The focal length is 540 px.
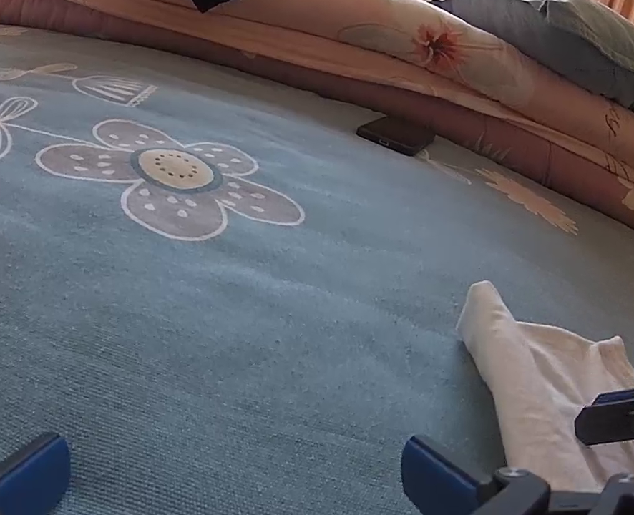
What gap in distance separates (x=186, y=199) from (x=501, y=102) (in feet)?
2.107

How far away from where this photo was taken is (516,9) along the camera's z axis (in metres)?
0.743

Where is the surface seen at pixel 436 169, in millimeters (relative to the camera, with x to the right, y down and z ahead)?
(134, -99, 583)

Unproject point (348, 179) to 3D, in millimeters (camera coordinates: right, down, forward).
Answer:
(27, -66, 445)

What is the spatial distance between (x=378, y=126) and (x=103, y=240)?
505 mm

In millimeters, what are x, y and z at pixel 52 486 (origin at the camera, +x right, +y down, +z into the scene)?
(-65, 57, 112)

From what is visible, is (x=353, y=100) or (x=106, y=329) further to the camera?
(x=353, y=100)

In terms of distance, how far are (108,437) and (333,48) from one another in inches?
28.48

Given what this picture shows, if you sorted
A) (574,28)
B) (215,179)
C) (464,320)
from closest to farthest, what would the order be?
(464,320) → (215,179) → (574,28)

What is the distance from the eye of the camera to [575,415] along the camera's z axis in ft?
0.803

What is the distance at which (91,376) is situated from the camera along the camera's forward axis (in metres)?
0.168

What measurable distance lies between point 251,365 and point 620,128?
2.791ft

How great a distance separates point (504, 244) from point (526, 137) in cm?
44.7

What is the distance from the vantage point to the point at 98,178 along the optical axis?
304mm

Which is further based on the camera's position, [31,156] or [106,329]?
[31,156]

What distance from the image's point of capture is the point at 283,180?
0.393 metres

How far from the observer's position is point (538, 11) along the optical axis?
684mm

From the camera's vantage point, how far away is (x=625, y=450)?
231 mm

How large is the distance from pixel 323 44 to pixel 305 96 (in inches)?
3.95

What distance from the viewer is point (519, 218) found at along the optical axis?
0.539 metres

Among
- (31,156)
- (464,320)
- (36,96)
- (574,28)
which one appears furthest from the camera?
(574,28)

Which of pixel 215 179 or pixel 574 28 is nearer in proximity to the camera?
pixel 215 179

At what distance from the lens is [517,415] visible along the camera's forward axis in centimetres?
19.4
